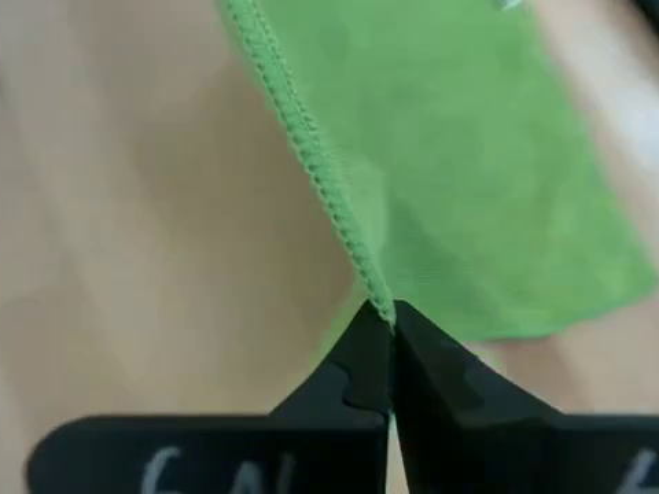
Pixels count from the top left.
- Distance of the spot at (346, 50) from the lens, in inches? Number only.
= 12.0
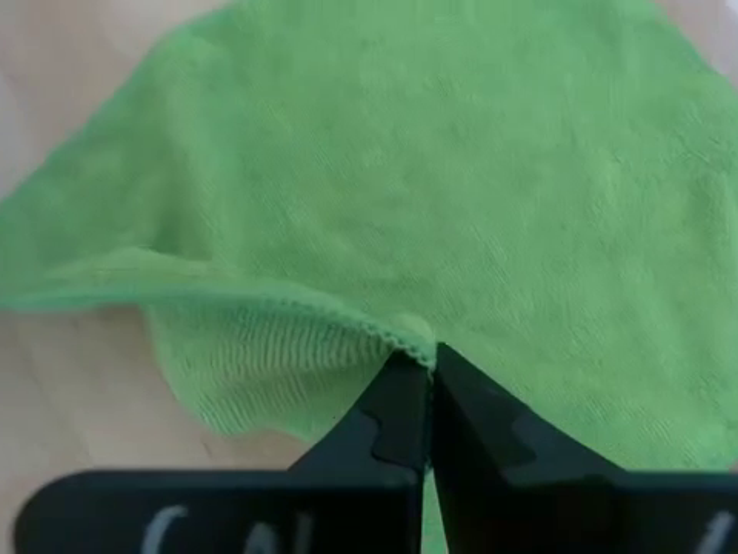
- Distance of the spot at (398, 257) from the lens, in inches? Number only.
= 8.6
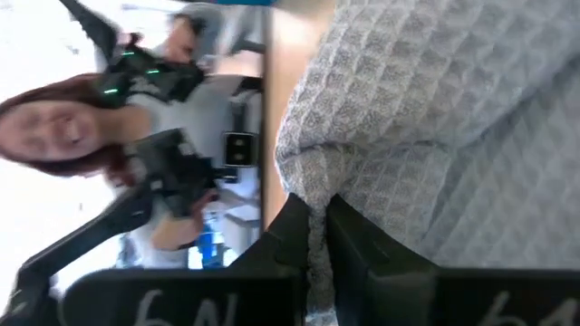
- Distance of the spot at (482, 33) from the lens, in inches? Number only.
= 3.1
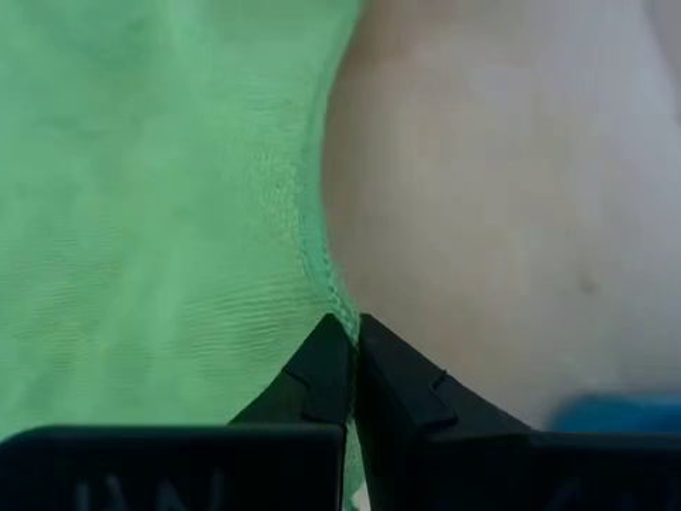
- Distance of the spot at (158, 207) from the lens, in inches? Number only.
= 8.5
